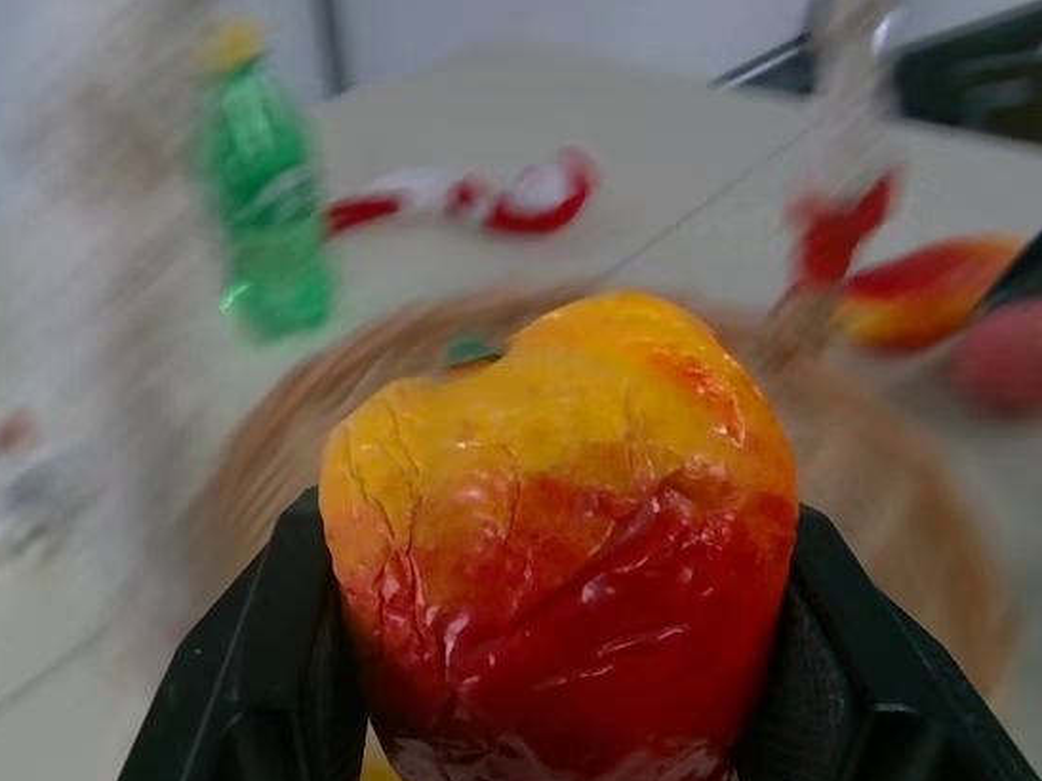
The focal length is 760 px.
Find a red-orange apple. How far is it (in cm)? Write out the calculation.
Position in the image: (562, 591)
Edges: (343, 594), (781, 594)
Size in the image = 781 − 343 = 438 px
Real size ≈ 4.0 cm
Distance = focal length × real size ÷ size in the image = 760 × 4.0 ÷ 438 = 6.9 cm
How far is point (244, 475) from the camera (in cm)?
20.9
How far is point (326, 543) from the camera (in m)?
0.07
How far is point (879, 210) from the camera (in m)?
0.19
